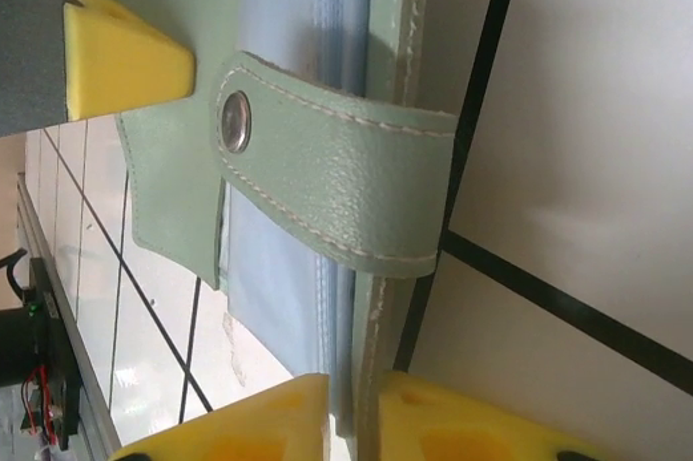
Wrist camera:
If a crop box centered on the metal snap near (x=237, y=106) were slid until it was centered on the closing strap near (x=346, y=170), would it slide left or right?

right

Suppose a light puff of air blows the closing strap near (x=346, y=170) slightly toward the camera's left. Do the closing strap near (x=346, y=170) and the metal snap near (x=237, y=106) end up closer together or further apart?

closer together

